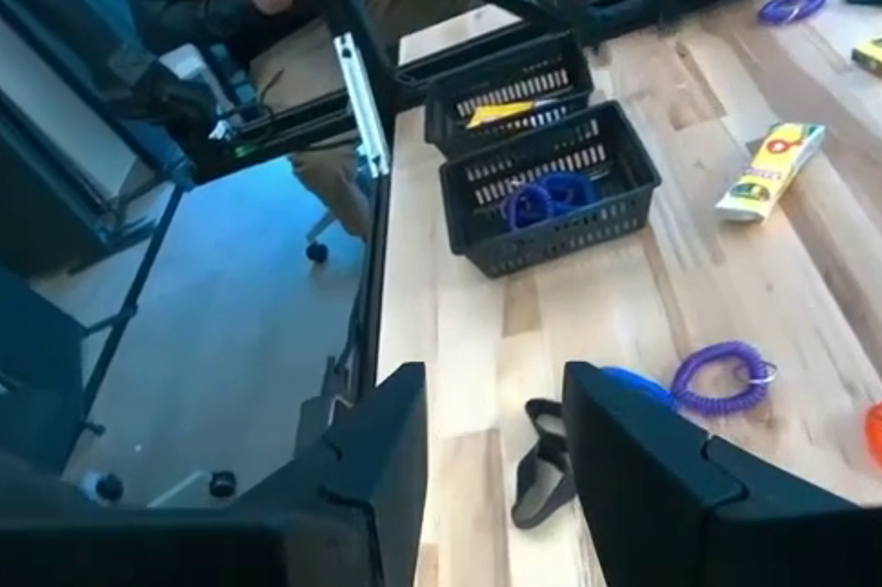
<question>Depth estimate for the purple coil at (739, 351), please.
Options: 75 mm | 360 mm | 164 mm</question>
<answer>360 mm</answer>
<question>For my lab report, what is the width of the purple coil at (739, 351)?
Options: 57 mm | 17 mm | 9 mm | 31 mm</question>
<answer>57 mm</answer>
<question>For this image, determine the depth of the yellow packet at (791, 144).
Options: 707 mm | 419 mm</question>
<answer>419 mm</answer>
